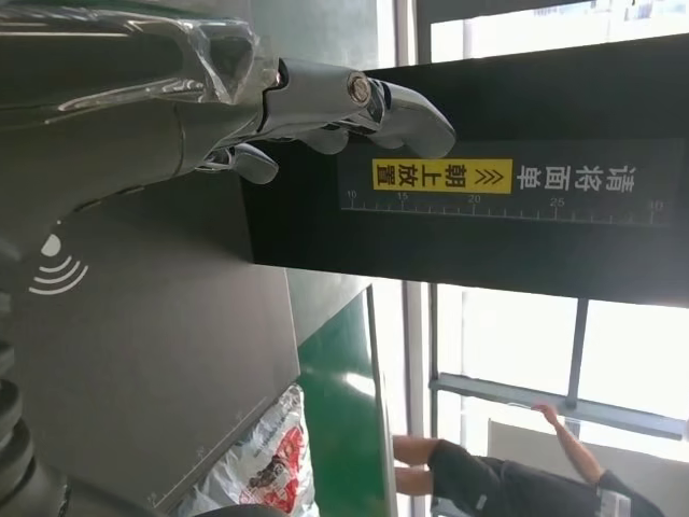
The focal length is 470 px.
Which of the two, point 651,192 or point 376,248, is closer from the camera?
point 651,192

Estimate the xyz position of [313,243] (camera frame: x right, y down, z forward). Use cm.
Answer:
(-2.4, -1.1, 35.8)

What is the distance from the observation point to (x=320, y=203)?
1.125ft

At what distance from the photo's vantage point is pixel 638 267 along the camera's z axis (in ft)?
0.850

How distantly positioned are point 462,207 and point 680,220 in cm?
11.4

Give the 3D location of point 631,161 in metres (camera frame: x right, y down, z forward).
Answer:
(0.150, -0.051, 0.244)

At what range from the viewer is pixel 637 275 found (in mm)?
260

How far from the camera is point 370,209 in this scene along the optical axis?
1.066ft

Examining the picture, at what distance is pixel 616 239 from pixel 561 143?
0.062 metres

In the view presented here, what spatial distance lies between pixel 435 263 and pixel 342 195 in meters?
0.081

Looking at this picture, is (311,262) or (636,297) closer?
(636,297)

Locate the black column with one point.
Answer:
(521, 183)

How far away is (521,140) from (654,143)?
64 mm

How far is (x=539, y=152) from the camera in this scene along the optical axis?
0.263m

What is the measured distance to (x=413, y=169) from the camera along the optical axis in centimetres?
30.1

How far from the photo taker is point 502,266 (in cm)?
29.5

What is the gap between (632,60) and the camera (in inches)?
9.05
